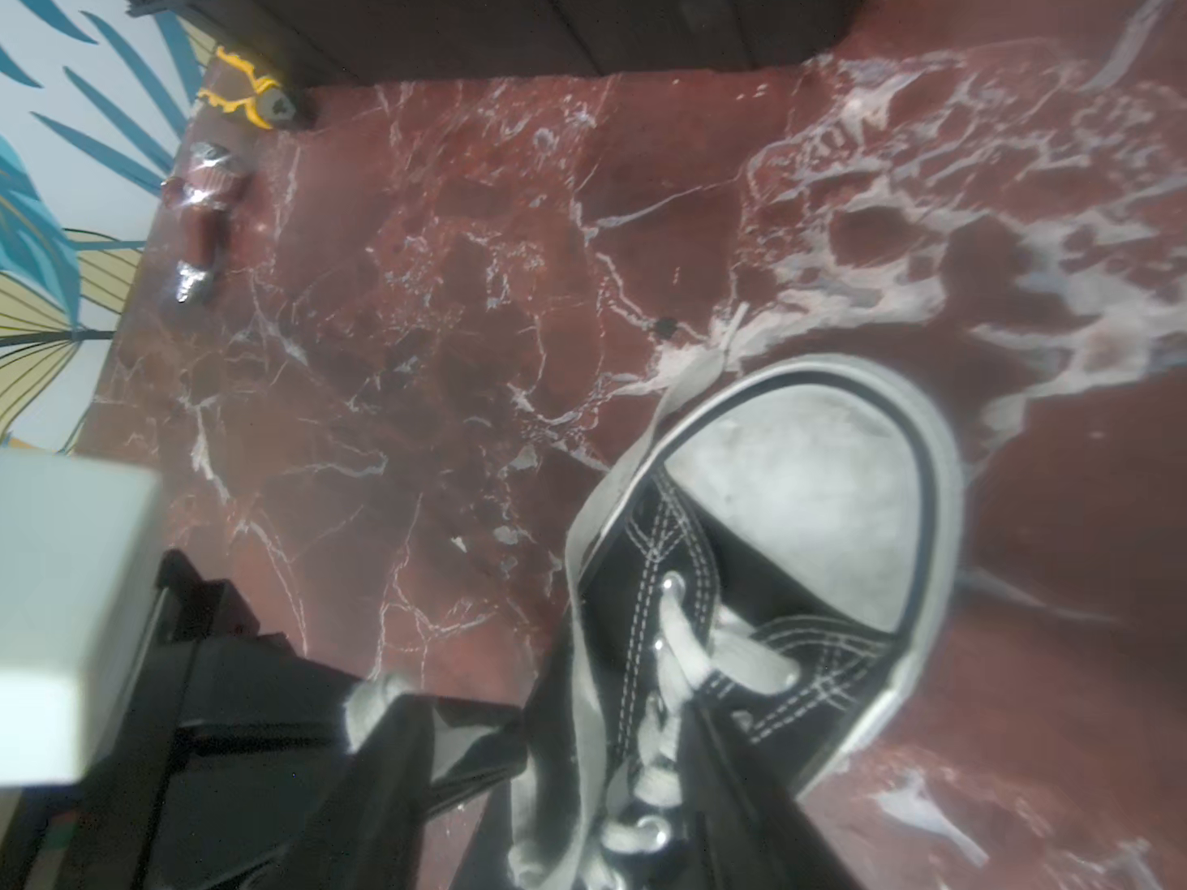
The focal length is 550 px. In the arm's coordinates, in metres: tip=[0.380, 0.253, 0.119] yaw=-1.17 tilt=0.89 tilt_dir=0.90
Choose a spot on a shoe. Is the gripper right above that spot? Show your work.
Shoe: at (762, 549)
Where the gripper would land: (678, 672)
Error right in the picture ~ 0.026 m
Error up in the picture ~ 0.030 m
Picture right, in the arm's axes = (cos(yaw), sin(yaw)) = (cos(-1.17), sin(-1.17)) = (0.390, -0.921)
Picture up, in the arm's axes = (-sin(yaw), cos(yaw)) = (0.921, 0.390)
Move = error right * picture right + error up * picture up = 0.026 * (0.390, -0.921) + 0.030 * (0.921, 0.390) = (0.038, -0.012) m
New position = tip + move = (0.380, 0.253) + (0.038, -0.012) = (0.418, 0.241) m
Distance to move = sqrt(0.038**2 + (-0.012)**2) = 0.040 m
Lined up (within 0.02 m)? 0.040 >= 0.02, so no
